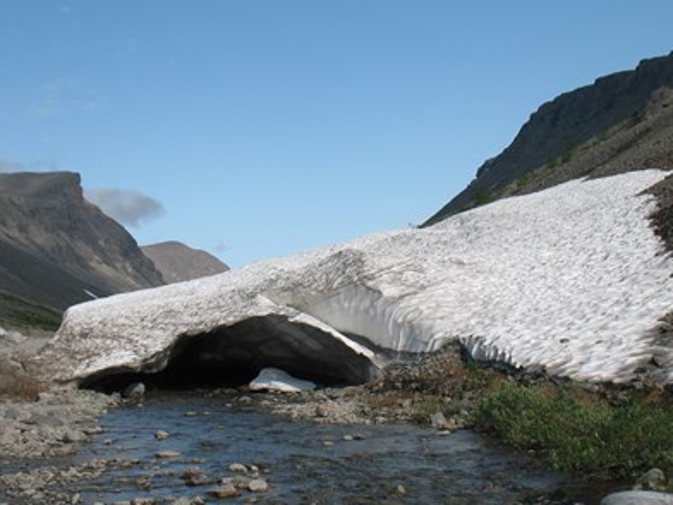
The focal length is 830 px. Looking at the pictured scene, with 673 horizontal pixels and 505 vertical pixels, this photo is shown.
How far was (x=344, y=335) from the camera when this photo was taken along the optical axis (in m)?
25.0

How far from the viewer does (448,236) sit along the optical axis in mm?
31397

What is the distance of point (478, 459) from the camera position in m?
13.7

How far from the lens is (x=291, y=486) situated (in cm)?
1248

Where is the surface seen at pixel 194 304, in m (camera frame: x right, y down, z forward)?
(-4.54, 1.69, 26.71)

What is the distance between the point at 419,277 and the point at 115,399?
9.70 meters

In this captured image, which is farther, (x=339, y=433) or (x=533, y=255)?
(x=533, y=255)

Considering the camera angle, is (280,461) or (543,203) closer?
(280,461)

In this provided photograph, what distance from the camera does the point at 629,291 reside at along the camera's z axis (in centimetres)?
2009

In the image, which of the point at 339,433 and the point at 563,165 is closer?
the point at 339,433

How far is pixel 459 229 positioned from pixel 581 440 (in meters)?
20.3

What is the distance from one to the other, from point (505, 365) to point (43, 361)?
14.0m

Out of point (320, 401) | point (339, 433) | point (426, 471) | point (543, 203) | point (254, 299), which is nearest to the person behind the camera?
point (426, 471)

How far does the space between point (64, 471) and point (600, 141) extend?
187 feet

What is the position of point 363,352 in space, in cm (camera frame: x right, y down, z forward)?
(76, 288, 2378)

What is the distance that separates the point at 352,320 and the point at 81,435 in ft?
32.5

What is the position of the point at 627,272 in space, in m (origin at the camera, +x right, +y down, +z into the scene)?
(7.62, 0.52, 21.84)

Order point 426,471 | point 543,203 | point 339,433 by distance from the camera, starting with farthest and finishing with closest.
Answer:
1. point 543,203
2. point 339,433
3. point 426,471

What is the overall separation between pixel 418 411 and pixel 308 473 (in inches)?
209

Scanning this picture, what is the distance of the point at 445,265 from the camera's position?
88.0 feet

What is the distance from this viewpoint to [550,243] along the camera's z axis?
91.3 ft

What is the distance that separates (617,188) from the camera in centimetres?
3351

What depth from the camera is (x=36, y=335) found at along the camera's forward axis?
235 feet
